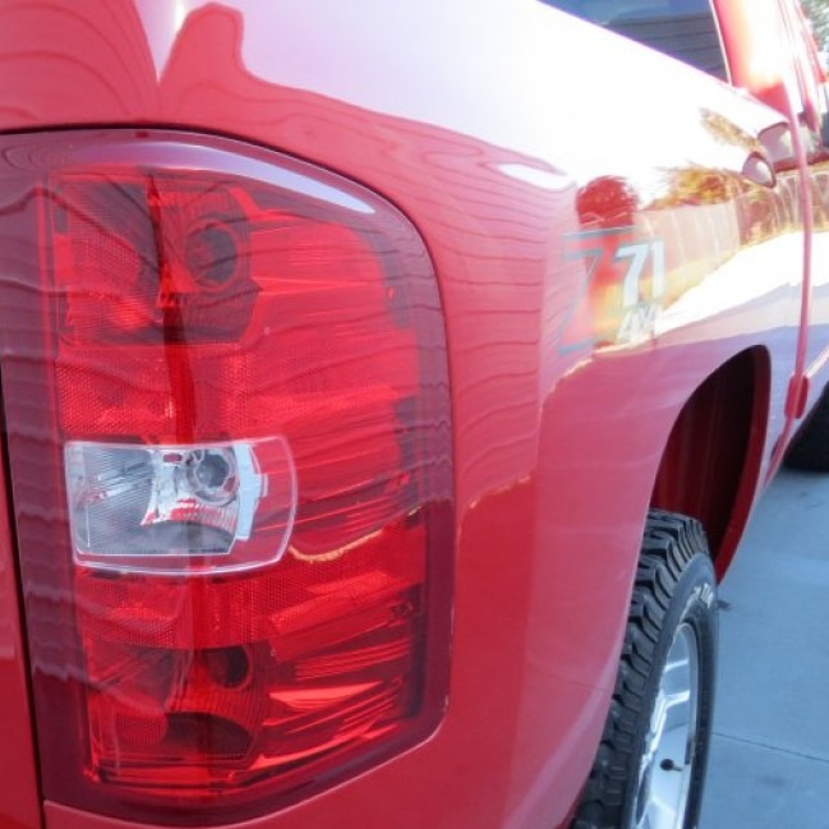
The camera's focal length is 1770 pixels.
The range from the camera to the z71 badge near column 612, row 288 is 223 cm.
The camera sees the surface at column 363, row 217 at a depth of 184 cm.
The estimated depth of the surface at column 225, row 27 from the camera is 178 cm.
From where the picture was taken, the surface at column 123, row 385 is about 180 cm away.
